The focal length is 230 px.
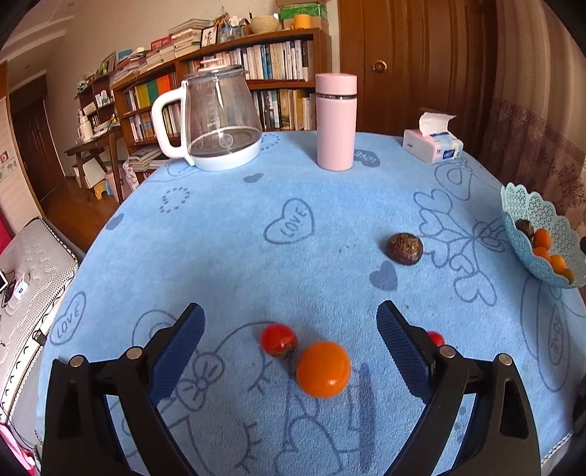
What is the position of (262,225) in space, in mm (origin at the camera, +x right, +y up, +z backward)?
(-37, 15, -275)

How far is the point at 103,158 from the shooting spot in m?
2.028

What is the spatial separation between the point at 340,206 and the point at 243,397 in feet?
0.800

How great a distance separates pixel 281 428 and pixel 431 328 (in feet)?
0.488

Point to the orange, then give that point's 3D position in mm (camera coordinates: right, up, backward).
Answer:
(323, 368), at (20, -83, -130)

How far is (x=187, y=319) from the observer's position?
0.090 metres

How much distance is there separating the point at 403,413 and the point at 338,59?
130.3 centimetres

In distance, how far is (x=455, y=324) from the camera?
166 millimetres

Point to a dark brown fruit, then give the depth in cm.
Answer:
(404, 247), 21.7 cm

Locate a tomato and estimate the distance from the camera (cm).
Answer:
[278,340], 15.5 cm

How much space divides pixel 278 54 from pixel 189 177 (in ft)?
2.953

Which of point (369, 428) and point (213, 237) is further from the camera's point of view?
point (213, 237)

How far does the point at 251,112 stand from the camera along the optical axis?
0.380 meters

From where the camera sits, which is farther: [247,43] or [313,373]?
[247,43]

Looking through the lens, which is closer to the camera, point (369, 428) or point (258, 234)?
point (369, 428)

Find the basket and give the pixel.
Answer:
(519, 202)

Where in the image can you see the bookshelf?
[255,67]

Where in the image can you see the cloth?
[330,224]

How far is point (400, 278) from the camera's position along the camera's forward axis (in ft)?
0.695

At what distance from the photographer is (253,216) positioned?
11.29 inches

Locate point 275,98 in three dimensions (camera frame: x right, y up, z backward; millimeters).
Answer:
(-84, 695, -1000)

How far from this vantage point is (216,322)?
18.4 centimetres

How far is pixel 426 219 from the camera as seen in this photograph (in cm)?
27.4
